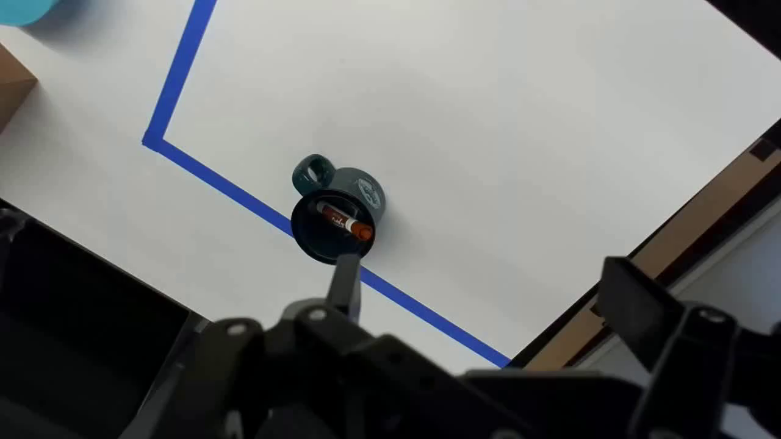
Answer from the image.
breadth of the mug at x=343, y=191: 9.7 cm.
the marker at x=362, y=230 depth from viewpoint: 51.9 cm.
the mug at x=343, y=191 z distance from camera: 52.0 cm.
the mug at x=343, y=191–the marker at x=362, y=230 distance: 5.1 cm.
